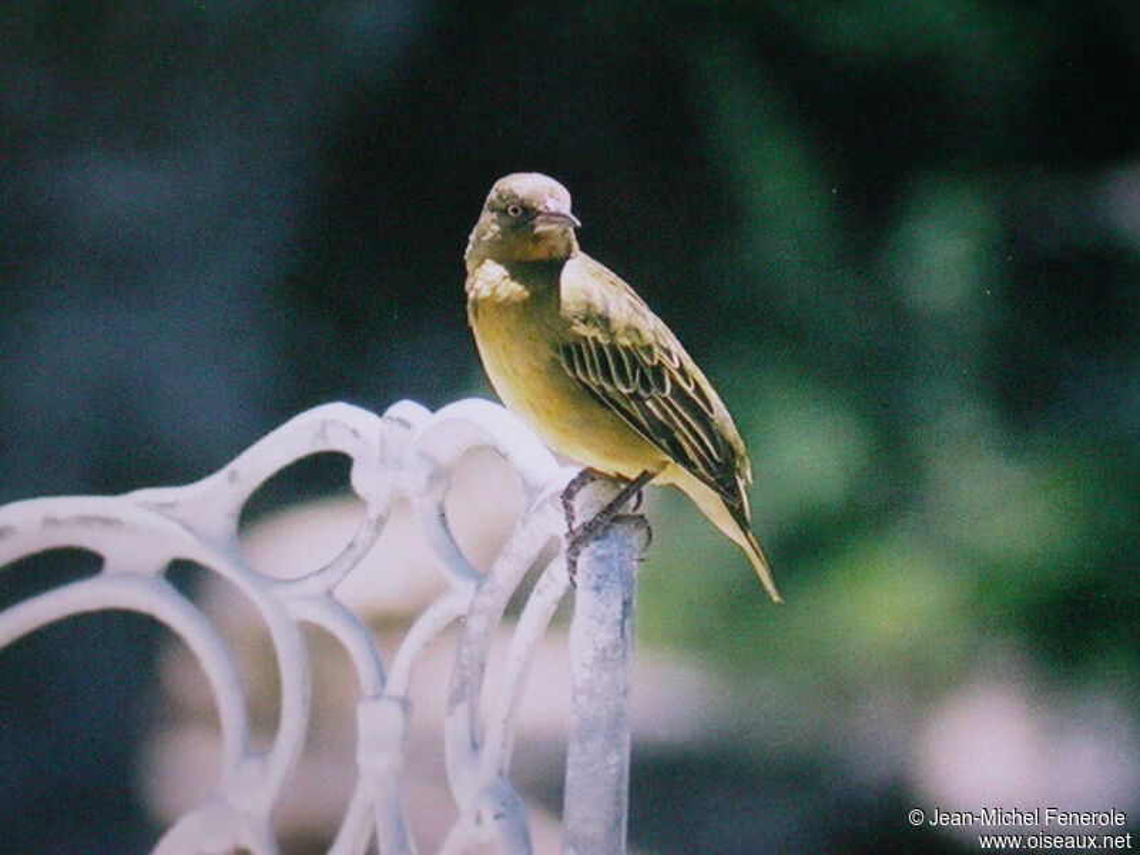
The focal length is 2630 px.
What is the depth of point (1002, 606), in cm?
98.7
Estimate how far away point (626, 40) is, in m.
0.981
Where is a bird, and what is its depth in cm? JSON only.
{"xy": [597, 365], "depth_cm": 81.4}
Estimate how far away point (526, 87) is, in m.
0.991
